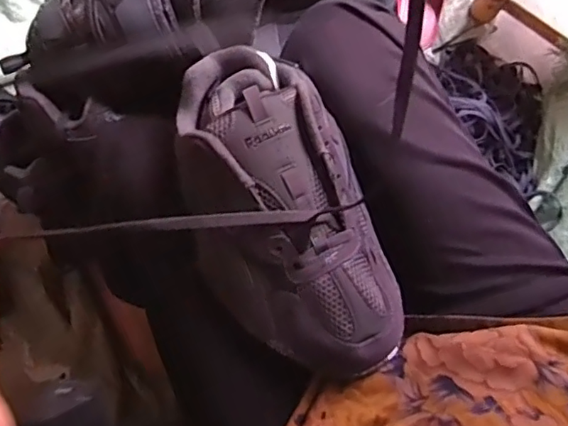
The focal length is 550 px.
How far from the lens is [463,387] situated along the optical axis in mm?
370

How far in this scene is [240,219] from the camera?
0.36m

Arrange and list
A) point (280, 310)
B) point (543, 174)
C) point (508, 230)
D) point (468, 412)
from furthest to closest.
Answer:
point (543, 174) > point (508, 230) > point (280, 310) > point (468, 412)

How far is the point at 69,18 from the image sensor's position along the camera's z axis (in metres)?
0.49

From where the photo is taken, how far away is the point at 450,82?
2.786ft

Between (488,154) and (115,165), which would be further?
(488,154)

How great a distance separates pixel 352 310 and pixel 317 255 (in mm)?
44

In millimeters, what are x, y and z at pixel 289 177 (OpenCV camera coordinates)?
(4, -24, 372)

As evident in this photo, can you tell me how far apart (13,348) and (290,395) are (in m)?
0.61

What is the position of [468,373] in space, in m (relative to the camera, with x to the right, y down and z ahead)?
(0.124, 0.108, 0.373)

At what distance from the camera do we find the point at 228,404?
0.43 metres

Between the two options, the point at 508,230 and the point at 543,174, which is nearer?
the point at 508,230

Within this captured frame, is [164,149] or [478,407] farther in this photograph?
[164,149]

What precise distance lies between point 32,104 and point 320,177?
307mm

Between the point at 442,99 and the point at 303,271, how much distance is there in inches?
7.48

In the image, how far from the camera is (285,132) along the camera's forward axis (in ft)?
1.23

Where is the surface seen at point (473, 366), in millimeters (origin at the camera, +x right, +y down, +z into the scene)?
(127, 103, 372)

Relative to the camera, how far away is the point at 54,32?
0.51 meters

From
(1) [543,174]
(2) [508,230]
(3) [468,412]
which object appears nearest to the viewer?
(3) [468,412]

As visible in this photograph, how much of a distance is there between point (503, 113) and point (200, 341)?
23.64 inches

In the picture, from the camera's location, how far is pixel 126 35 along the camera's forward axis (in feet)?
1.49

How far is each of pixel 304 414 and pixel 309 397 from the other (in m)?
0.01

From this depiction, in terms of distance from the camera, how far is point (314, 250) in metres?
0.38
